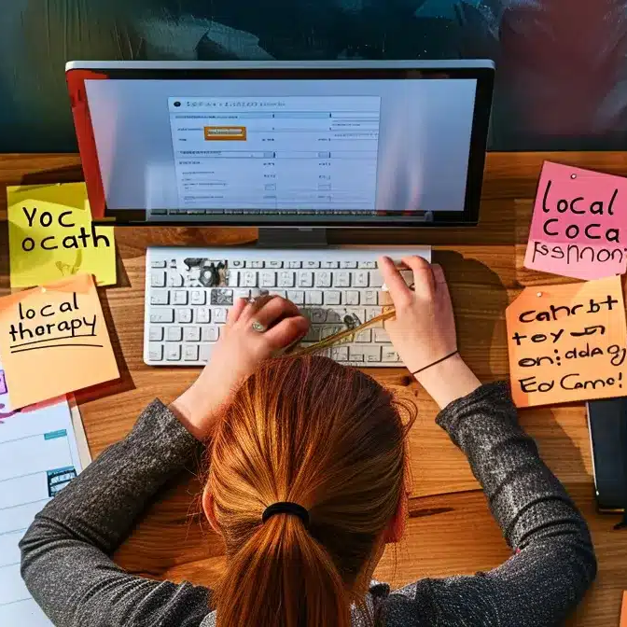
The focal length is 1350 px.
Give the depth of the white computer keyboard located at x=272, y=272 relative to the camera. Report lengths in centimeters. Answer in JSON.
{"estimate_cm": 133.7}
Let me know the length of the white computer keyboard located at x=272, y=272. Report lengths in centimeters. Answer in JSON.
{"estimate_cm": 28.1}
